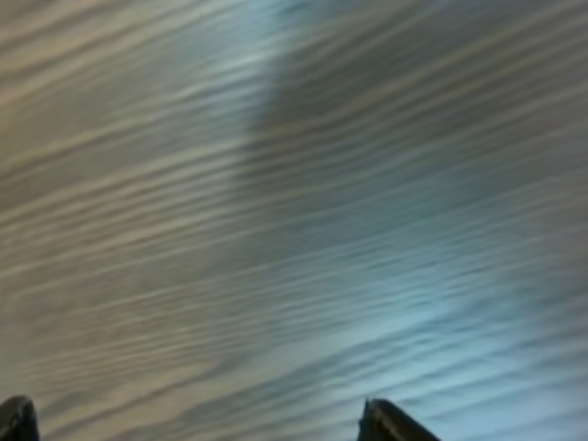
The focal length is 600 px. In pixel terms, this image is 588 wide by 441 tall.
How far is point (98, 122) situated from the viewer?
0.611ft

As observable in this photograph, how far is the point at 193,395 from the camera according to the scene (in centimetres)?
22.2

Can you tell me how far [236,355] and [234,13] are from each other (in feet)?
0.380

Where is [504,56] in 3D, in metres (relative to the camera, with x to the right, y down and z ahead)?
(0.054, -0.044, 0.168)

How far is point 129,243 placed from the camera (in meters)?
0.201

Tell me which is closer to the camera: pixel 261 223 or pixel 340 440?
pixel 261 223

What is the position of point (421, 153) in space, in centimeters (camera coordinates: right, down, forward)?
(3.6, -1.9, 17.9)

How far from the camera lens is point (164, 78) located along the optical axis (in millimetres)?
179

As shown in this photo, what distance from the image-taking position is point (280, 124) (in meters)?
0.180

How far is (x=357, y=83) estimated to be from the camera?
174 mm

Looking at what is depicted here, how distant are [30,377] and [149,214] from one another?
95 millimetres

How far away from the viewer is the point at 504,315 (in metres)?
0.195

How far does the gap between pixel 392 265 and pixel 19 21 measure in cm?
14.1

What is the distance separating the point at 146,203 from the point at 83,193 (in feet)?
0.075

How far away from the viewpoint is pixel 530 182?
0.588ft

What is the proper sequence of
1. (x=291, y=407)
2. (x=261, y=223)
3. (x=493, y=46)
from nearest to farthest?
(x=493, y=46) < (x=261, y=223) < (x=291, y=407)

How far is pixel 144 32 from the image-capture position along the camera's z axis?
0.174 meters

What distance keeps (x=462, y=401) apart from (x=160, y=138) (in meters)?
0.131

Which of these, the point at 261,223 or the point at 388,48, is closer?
the point at 388,48

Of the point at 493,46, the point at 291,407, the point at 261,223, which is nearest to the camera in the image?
the point at 493,46

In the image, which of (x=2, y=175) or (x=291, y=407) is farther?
(x=291, y=407)

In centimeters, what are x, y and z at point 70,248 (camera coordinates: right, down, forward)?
(-8.0, 1.0, 20.5)

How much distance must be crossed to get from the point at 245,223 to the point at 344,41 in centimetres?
6.3
